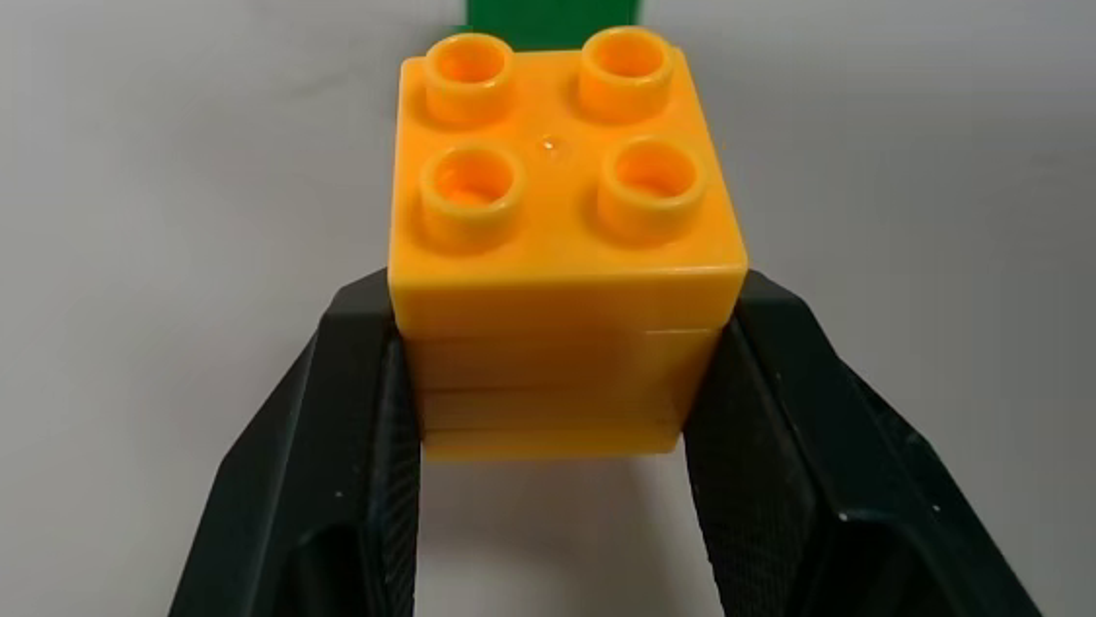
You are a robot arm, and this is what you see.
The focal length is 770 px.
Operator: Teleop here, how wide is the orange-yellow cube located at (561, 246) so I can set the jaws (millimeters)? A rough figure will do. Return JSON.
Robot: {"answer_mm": 33}
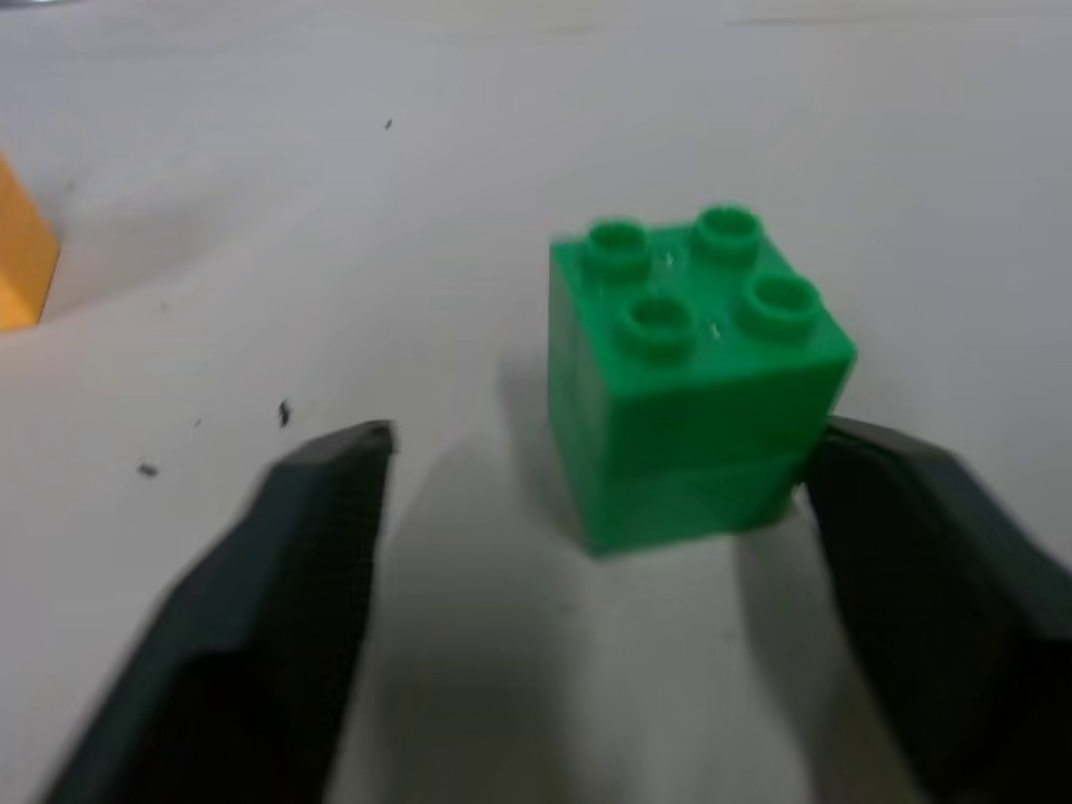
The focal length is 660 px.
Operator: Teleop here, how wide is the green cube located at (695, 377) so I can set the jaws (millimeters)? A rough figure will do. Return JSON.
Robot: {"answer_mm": 45}
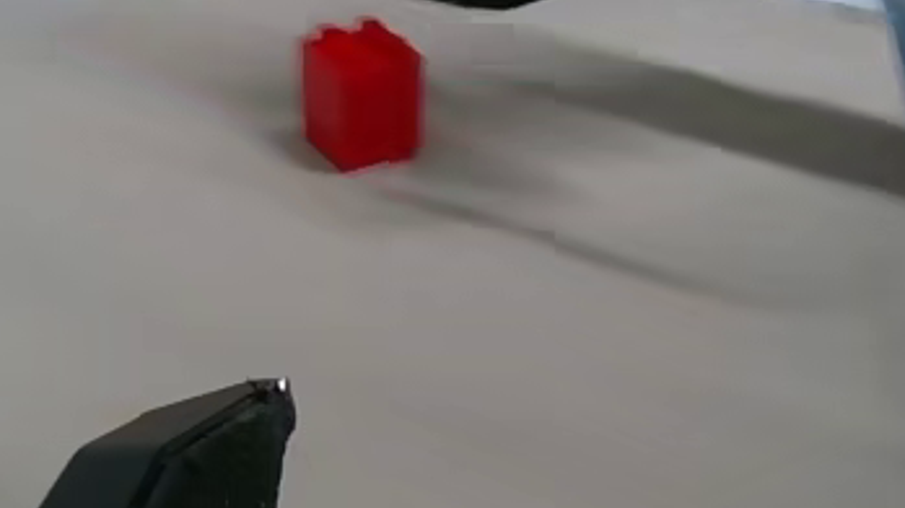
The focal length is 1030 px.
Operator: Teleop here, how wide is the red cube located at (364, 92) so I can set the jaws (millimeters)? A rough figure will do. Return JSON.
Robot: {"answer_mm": 41}
